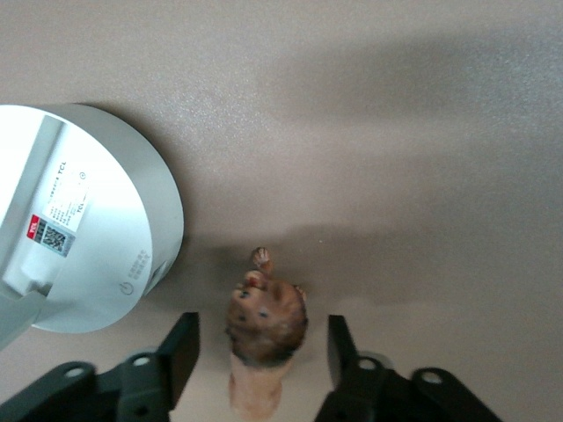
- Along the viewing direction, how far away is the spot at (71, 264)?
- ~16.8 cm
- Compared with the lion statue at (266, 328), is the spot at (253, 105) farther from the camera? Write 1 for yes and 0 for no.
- 1
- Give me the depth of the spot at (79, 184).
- ~16.0 cm
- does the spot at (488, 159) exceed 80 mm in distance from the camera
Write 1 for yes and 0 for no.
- 1
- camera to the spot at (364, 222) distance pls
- ~17.6 cm
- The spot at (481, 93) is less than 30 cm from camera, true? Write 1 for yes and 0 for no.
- 1
